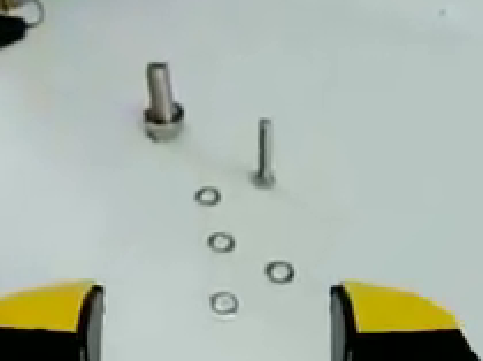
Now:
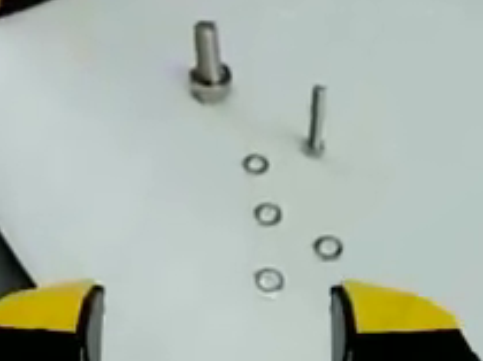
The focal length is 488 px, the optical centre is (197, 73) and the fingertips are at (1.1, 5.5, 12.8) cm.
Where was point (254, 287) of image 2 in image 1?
[210, 310]
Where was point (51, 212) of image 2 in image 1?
[16, 248]
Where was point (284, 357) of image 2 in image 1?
out of view
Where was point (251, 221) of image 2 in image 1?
[205, 249]
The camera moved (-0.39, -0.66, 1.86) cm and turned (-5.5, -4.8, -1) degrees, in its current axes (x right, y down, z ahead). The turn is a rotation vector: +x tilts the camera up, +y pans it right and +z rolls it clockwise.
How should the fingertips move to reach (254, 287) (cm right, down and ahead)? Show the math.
Match in image 1: (210, 310)
Lens distortion: too large to triangulate
Depth by eye ≈ 26.4 cm
Right of the camera ≈ 3.3 cm
Down from the camera ≈ 12.5 cm
From the fingertips = (right, down, depth) − fingertips = (3.3, 12.5, 26.4) − (1.1, 5.5, 12.8) = (2.2, 7.0, 13.6) cm
Is that point where the fingertips would close? no
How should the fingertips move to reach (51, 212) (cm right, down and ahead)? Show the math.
Match in image 1: (16, 248)
Lens distortion: too large to triangulate
Depth by eye ≈ 32.3 cm
Right of the camera ≈ -10.3 cm
Down from the camera ≈ 9.8 cm
From the fingertips = (right, down, depth) − fingertips = (-10.3, 9.8, 32.3) − (1.1, 5.5, 12.8) = (-11.4, 4.3, 19.5) cm
Is that point where the fingertips would close? no
